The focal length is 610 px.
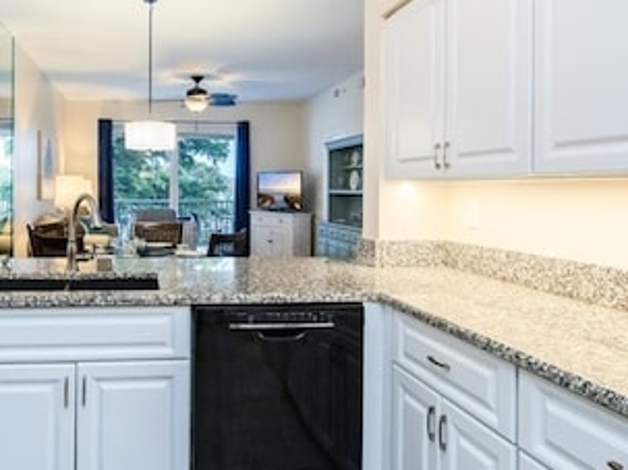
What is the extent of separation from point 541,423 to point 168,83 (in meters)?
6.38

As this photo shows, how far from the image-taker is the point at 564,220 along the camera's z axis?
2284 millimetres

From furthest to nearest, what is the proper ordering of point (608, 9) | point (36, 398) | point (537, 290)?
point (537, 290) → point (36, 398) → point (608, 9)

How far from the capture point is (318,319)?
7.02 ft

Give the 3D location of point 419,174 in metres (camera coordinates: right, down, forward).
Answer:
(0.39, -0.24, 2.51)

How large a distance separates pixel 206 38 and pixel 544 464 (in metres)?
4.46

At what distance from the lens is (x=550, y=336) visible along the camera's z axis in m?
1.63

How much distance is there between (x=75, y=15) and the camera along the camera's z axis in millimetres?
4280

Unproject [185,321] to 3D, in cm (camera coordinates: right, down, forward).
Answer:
(-44, 29, 204)

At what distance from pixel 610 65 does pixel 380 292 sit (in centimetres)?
97

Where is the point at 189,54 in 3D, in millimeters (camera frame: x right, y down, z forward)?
(-1207, -1738, 5641)

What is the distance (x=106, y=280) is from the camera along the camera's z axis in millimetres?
2386

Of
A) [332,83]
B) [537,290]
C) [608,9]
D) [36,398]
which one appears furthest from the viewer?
[332,83]

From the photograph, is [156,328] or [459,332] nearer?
[459,332]

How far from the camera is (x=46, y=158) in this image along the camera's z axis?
6591 mm

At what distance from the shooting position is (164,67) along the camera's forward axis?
20.1 feet

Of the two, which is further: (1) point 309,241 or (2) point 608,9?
(1) point 309,241

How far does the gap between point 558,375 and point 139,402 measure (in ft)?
4.21

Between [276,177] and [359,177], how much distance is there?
5.87 ft

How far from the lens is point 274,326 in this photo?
210 cm

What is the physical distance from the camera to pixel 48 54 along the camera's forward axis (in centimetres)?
539

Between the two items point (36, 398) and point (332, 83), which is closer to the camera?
point (36, 398)

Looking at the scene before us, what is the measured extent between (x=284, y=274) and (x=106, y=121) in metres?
6.58
